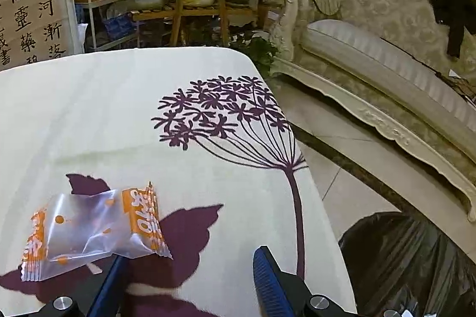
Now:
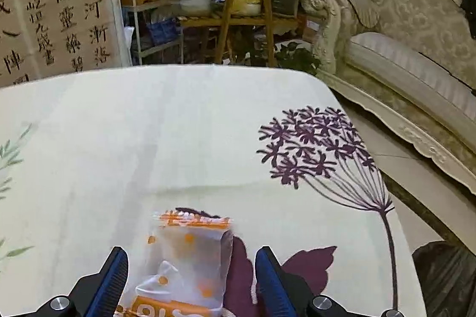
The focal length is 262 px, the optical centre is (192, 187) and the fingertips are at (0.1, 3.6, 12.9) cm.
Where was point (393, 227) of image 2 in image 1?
[302, 185]
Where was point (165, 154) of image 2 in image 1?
[73, 128]
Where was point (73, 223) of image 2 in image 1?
out of view
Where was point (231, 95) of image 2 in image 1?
[144, 72]
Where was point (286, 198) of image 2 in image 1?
[173, 160]
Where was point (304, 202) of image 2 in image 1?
[191, 162]
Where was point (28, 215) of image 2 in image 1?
out of view
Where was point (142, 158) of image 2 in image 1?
[53, 133]
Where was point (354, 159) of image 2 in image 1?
[261, 121]
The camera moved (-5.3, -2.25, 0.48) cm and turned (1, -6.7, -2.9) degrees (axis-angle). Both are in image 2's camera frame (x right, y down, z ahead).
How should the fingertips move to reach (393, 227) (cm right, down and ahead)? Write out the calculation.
Same point in image 1: (302, 185)
Lens distortion: too large to triangulate
Depth ≈ 14.2 cm
Right of the camera ≈ 14.1 cm
Down from the camera ≈ 2.8 cm
Offset = (right, down, depth) - fingertips = (14.1, 2.8, 14.2) - (0.1, 3.6, 12.9) = (14.0, -0.8, 1.3) cm
Between the fingers? no
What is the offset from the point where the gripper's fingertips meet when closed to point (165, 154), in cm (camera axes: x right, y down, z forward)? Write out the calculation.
Same point in image 1: (73, 128)
Lens distortion: too large to triangulate
Depth ≈ 19.4 cm
Right of the camera = (x - centre x) · depth / focal length = (165 - 192) · 19.4 / 262 = -2.0 cm
Down from the camera = (y - centre y) · depth / focal length = (154 - 187) · 19.4 / 262 = -2.4 cm
Offset = (right, down, depth) - fingertips = (-2.0, -2.4, 19.4) - (0.1, 3.6, 12.9) = (-2.1, -6.0, 6.5) cm
Between the fingers? no
